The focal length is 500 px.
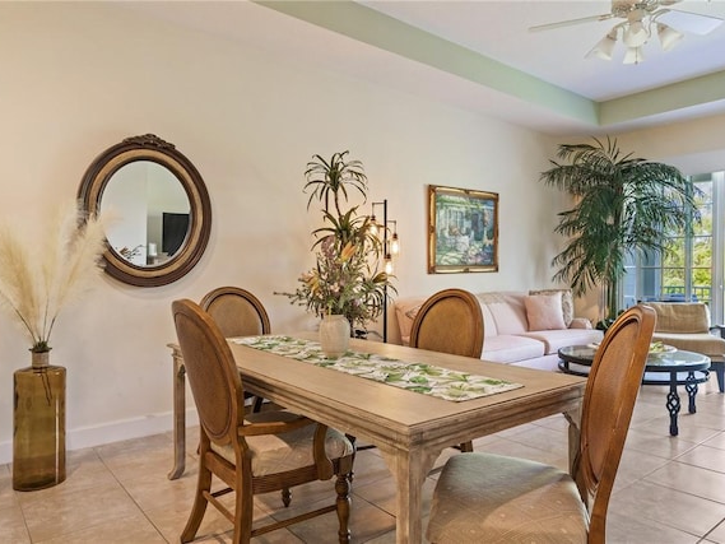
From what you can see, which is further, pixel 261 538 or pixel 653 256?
pixel 653 256

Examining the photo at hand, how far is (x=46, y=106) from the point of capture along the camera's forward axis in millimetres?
3075

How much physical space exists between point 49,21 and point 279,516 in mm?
3154

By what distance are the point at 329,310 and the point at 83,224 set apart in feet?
6.44

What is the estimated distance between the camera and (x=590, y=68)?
481 cm

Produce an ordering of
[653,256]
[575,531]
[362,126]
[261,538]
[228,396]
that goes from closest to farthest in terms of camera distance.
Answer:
[575,531] < [228,396] < [261,538] < [362,126] < [653,256]

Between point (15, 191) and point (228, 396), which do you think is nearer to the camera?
point (228, 396)

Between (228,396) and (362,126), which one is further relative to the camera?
(362,126)

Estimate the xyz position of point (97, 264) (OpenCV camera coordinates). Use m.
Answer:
(-1.69, -0.05, 3.22)

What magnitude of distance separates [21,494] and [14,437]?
289 millimetres

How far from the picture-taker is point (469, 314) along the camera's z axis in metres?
2.45

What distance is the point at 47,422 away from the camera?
2674 mm

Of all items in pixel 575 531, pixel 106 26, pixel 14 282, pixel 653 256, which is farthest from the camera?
pixel 653 256

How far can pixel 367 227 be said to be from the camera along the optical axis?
400cm

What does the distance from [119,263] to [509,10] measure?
3.31 meters

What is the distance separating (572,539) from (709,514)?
152 cm

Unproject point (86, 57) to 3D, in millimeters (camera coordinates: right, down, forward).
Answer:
(-1752, -1357, 3196)

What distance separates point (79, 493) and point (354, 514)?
4.65ft

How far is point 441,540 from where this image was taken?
4.45ft

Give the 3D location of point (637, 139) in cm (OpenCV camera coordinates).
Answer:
(332, -160, 601)

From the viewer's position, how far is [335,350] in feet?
7.27

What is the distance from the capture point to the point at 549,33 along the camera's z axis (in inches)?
161

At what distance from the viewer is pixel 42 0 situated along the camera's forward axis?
120 inches
